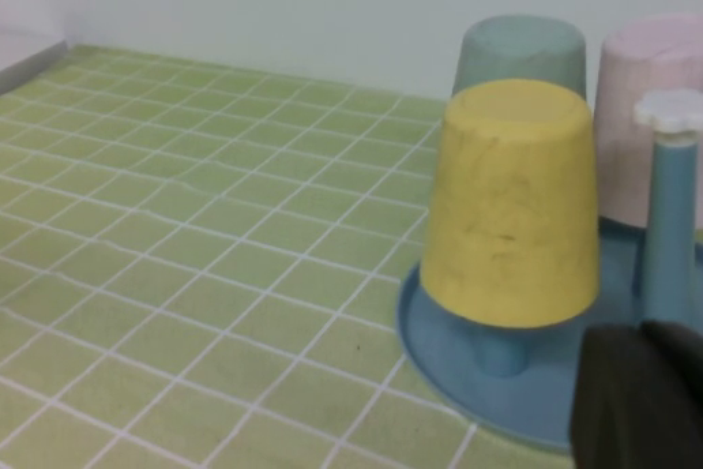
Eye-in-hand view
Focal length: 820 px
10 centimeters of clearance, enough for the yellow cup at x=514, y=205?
Yes.
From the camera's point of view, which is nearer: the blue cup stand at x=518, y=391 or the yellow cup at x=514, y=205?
The yellow cup.
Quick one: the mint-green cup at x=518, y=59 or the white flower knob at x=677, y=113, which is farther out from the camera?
The mint-green cup.
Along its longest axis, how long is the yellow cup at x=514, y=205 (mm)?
~102 millimeters.
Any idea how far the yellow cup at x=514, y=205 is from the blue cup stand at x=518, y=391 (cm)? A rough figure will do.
~11 centimeters.
